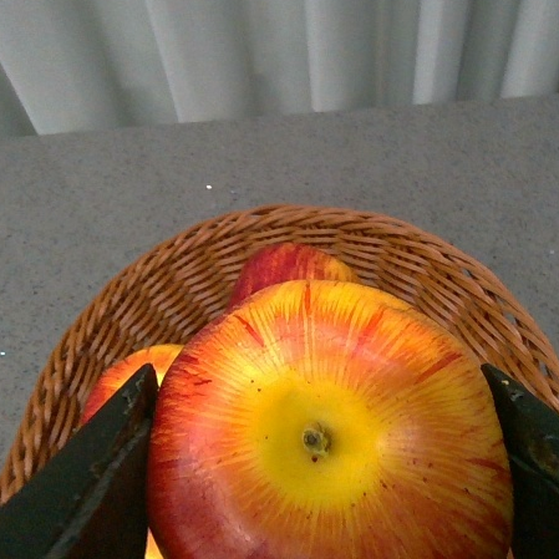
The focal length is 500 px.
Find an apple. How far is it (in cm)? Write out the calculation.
Pixel: (326, 422)
Edge pixels: (153, 419), (497, 419)
Apparent size = 497 - 153 = 344 px
True size ≈ 5.6 cm
Depth = focal length · true size / apparent size = 500 · 5.6 / 344 = 8.1 cm
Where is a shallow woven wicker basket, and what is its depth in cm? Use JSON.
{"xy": [159, 300], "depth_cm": 29.4}
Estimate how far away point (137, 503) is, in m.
0.078
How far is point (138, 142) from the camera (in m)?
0.508
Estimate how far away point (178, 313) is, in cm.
30.3
